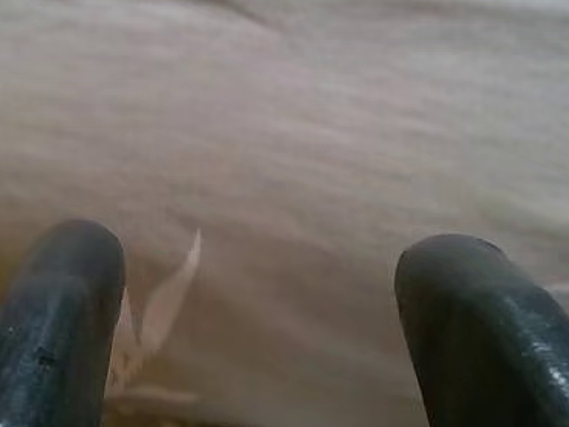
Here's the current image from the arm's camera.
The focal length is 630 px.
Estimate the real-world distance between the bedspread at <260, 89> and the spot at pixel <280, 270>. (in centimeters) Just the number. 6.0
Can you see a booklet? No.
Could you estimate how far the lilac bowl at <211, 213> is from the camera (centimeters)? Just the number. No lilac bowl visible.
